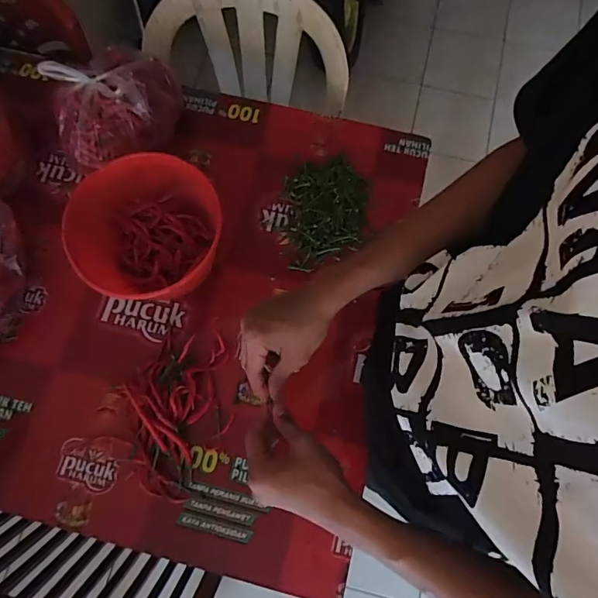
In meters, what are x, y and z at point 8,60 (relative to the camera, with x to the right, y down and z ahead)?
(-0.605, -0.495, 0.915)

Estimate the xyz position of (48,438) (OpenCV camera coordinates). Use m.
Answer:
(-0.397, 0.222, 0.698)

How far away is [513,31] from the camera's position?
183.3cm

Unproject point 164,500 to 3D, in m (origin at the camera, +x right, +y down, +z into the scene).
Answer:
(-0.206, 0.309, 0.673)

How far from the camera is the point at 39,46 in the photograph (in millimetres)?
1003

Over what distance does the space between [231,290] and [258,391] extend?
12.11 inches

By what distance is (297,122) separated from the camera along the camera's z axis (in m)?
0.86

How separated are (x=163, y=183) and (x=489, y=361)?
624 mm

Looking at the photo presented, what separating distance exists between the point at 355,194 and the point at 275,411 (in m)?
0.46

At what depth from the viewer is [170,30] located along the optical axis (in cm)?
92.8

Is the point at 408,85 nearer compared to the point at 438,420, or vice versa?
the point at 438,420

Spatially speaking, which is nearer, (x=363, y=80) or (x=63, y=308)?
(x=63, y=308)

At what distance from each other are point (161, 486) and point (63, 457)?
172 mm

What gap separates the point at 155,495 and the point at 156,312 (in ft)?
0.95

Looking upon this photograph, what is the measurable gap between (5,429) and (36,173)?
49.1 cm

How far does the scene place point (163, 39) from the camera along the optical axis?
0.94 metres

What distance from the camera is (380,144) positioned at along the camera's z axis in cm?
84.1

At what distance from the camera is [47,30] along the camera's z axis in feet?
3.17

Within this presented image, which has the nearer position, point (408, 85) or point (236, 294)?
point (236, 294)

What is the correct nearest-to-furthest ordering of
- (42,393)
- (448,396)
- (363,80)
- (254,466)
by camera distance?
(448,396), (254,466), (42,393), (363,80)

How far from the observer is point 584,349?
0.20 metres

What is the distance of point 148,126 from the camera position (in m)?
0.76

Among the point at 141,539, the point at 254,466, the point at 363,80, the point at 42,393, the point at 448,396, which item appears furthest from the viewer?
the point at 363,80
